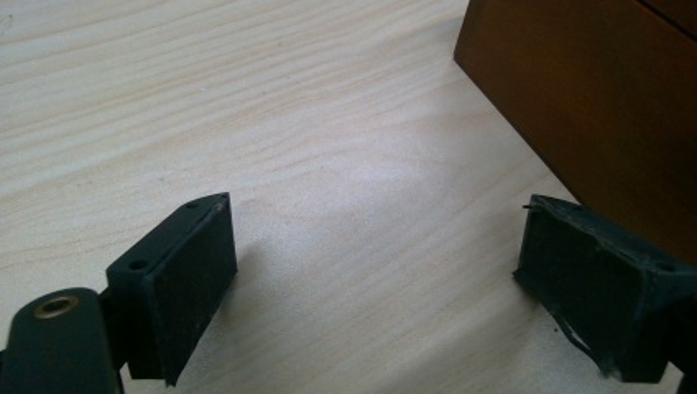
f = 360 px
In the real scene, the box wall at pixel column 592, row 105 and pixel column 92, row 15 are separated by 19.4 centimeters, point to point.
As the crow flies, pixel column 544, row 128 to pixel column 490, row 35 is 3.5 centimeters.
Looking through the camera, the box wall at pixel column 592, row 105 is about 9.3 centimeters away.
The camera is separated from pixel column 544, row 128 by 11.1 centimeters.
